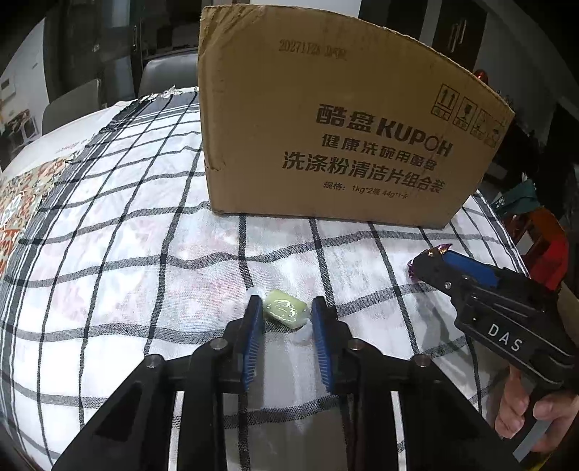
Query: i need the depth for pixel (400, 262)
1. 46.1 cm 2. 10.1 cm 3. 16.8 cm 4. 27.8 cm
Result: 3.
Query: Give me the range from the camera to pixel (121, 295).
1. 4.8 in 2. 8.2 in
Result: 1.
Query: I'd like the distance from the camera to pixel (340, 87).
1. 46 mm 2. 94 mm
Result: 2.
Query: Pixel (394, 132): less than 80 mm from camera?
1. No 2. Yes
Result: 1.
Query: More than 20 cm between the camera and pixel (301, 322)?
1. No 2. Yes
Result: 1.
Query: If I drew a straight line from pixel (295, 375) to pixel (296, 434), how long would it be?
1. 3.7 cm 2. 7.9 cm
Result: 1.
